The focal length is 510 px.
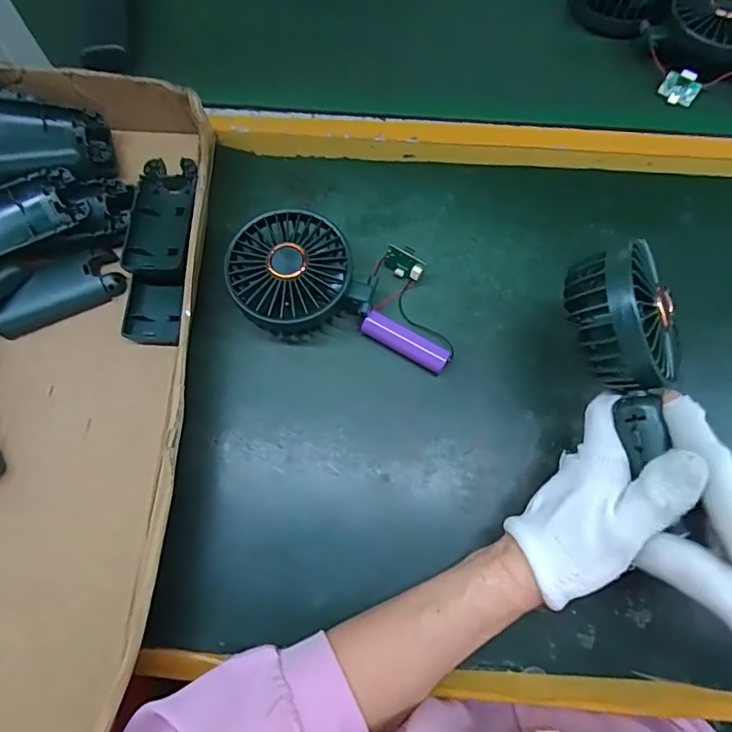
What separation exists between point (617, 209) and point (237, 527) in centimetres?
37.9

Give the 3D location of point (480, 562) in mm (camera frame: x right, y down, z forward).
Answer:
(64, 109, 285)

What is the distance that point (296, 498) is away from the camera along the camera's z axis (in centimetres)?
35.1

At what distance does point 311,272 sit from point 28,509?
10.35 inches

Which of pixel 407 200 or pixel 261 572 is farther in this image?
pixel 407 200

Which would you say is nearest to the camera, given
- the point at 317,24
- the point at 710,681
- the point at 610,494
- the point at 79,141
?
the point at 610,494

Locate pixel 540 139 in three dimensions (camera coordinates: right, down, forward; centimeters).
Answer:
(14.9, -19.3, 43.6)

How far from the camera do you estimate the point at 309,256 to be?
35.4cm

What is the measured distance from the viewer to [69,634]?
0.41 meters

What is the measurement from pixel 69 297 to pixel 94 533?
186 mm

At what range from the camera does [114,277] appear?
0.38 metres

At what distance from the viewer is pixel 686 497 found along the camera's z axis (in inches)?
9.98

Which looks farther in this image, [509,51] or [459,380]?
[509,51]

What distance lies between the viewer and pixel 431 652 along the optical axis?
0.882ft

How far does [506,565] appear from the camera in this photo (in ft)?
0.91

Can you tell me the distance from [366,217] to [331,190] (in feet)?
0.12

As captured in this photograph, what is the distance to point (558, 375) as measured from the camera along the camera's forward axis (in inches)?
14.79

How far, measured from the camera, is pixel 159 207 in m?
0.38

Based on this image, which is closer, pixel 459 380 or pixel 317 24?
pixel 459 380

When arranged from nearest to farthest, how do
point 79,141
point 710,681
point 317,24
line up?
point 710,681 < point 79,141 < point 317,24

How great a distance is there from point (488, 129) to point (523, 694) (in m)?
0.42

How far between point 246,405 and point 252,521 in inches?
3.17

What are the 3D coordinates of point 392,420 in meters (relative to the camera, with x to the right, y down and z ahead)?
(0.019, 0.039, 0.365)
